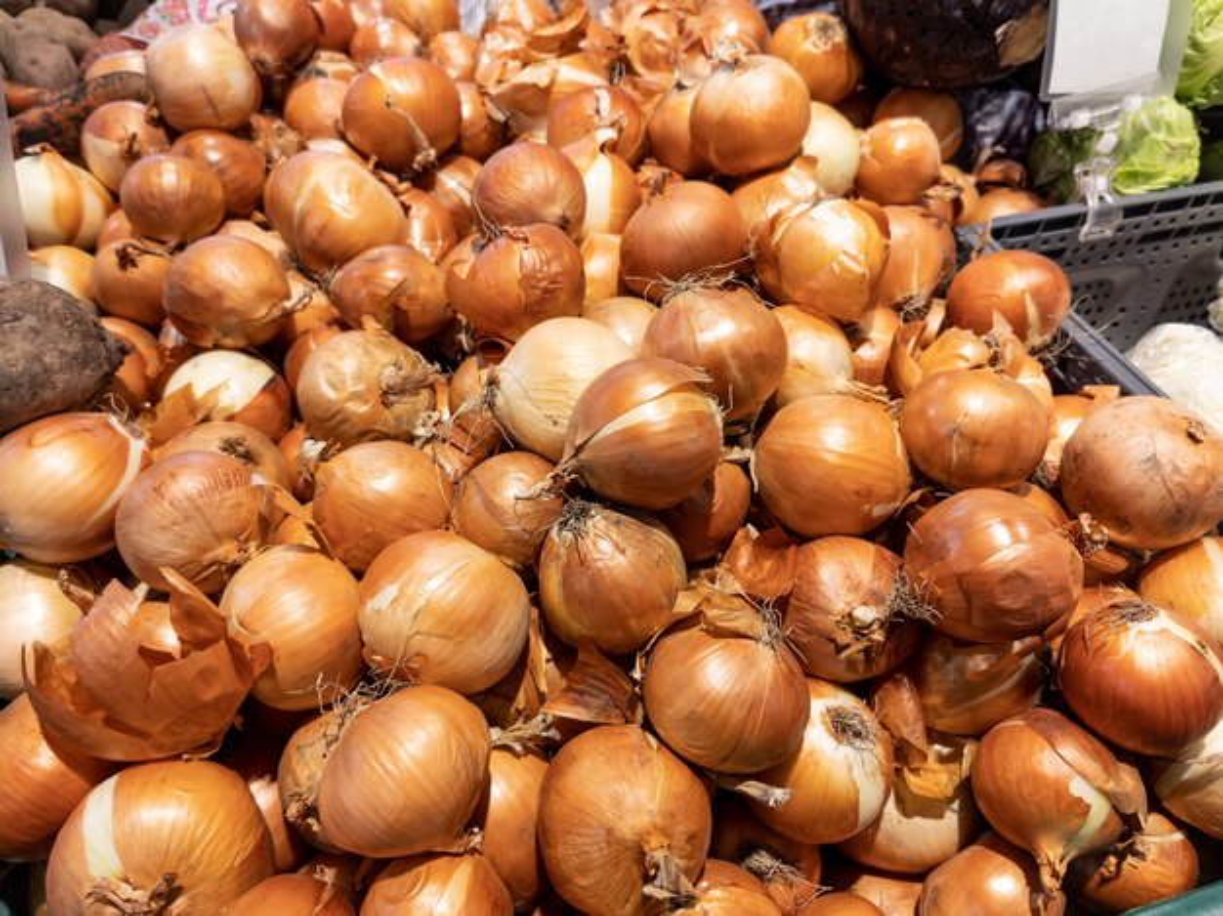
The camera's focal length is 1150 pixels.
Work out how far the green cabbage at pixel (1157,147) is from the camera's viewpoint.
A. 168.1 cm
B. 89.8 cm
B
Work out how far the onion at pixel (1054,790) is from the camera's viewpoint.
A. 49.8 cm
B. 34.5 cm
A
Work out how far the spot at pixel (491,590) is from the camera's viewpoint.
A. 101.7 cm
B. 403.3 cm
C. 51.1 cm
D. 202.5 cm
C
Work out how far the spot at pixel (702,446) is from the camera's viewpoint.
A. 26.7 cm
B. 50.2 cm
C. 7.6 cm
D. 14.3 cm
B
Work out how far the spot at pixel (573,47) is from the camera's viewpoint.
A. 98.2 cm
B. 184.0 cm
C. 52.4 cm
A
